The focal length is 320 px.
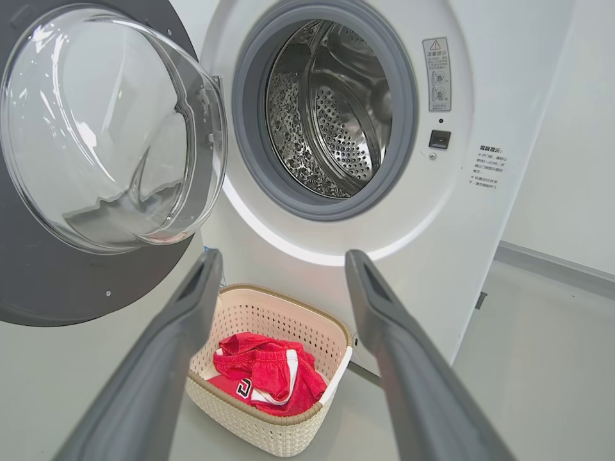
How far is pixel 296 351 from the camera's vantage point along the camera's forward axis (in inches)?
19.53

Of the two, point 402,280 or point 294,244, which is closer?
point 402,280

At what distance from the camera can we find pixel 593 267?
845 millimetres

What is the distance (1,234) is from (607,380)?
95.4 centimetres

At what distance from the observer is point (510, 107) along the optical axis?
336 millimetres

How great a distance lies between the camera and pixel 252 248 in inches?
24.18

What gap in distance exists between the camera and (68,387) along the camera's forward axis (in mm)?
509

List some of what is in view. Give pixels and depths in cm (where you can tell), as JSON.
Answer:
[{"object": "grey seal", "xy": [248, 116], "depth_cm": 55.0}, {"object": "steel drum", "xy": [336, 116]}]

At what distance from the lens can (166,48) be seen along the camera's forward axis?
353 millimetres

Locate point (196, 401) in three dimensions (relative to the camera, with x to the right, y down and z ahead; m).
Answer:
(-0.178, 0.274, 0.464)

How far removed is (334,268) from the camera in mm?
517

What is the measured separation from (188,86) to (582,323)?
0.944 m

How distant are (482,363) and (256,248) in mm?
505

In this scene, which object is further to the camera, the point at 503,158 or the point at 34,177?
the point at 503,158

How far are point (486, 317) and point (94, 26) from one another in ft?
2.876

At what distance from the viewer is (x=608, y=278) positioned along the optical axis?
34.15 inches

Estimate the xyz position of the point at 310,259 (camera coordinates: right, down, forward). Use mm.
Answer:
(4, 50, 538)

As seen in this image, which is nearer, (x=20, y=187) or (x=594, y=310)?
(x=20, y=187)
